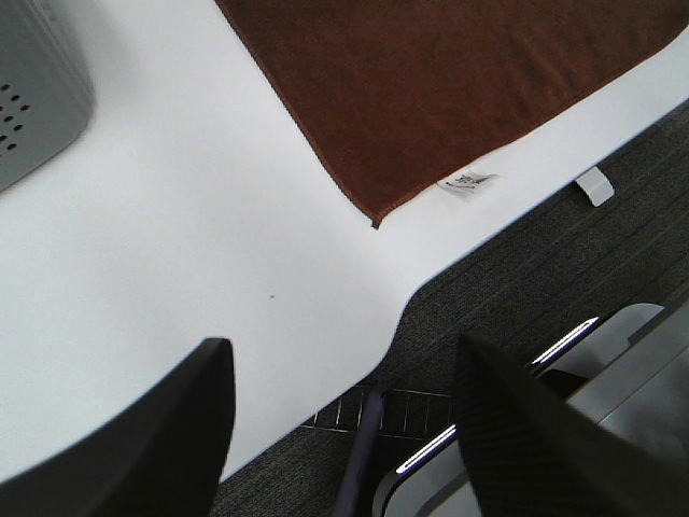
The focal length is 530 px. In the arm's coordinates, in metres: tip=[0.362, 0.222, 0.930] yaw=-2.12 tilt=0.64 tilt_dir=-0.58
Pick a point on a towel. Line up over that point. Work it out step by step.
Towel: pixel (452, 87)
Spot straight below the gripper: (324, 383)
Error right in the picture: about 0.086 m
Error up in the picture: about 0.202 m
Picture right, in the arm's axes = (cos(yaw), sin(yaw)) = (cos(-2.12), sin(-2.12)) = (-0.522, -0.853)
Picture up, in the arm's axes = (-sin(yaw), cos(yaw)) = (0.853, -0.522)
Move = error right * picture right + error up * picture up = 0.086 * (-0.522, -0.853) + 0.202 * (0.853, -0.522) = (0.127, -0.179) m
Target = tip + move = (0.362, 0.222) + (0.127, -0.179) = (0.489, 0.043) m
Length of the move = sqrt(0.127^2 + (-0.179)^2) = 0.219 m
Lined up to begin with (within 0.02 m)? 0.219 >= 0.02, so no
